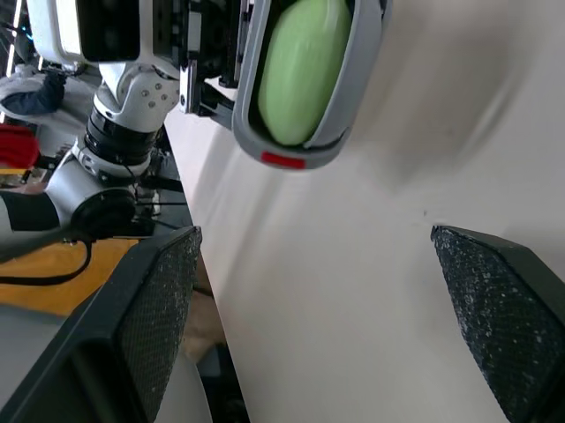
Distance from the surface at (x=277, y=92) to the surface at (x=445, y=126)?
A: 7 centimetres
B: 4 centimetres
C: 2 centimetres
A: 7 centimetres
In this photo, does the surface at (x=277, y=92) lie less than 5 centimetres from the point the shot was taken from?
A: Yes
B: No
B: No
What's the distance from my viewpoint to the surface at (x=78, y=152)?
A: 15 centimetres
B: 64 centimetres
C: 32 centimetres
C: 32 centimetres
